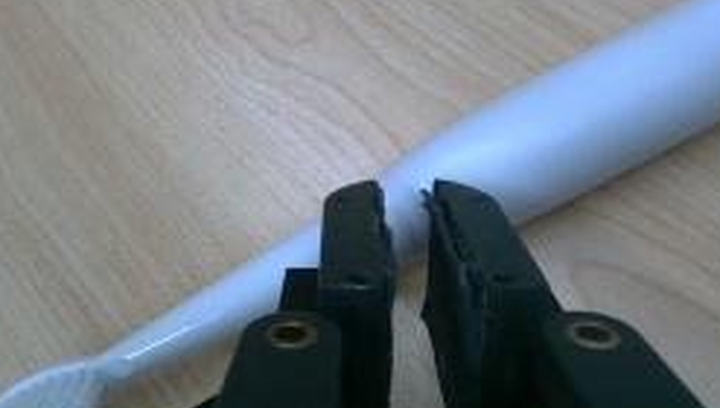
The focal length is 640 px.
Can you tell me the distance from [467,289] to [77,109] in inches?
4.75

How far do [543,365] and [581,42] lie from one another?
3.96 inches

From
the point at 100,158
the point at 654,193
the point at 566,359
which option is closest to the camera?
the point at 566,359

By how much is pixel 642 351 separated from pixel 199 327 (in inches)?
2.64

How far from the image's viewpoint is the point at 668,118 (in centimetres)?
12.2

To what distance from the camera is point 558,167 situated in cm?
12.1

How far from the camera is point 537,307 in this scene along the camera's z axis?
74 millimetres

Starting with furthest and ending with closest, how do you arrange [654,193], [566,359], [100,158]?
[100,158], [654,193], [566,359]

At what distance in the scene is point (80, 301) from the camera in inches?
5.37

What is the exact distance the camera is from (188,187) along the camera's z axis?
14.4 centimetres

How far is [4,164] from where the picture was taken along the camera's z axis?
0.503 feet

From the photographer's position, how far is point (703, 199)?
0.128m

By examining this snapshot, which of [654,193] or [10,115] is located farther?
[10,115]

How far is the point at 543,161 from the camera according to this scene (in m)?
0.120

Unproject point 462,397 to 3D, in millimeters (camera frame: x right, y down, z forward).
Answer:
(13, 24, 80)

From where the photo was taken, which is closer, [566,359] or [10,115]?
[566,359]

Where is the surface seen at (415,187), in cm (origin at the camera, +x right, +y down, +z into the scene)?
(0.9, -0.3, 10.4)

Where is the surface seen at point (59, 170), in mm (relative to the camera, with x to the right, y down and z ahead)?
(-72, -8, 151)

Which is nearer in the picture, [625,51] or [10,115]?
[625,51]

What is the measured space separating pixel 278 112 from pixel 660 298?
0.091 meters

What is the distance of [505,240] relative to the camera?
83mm
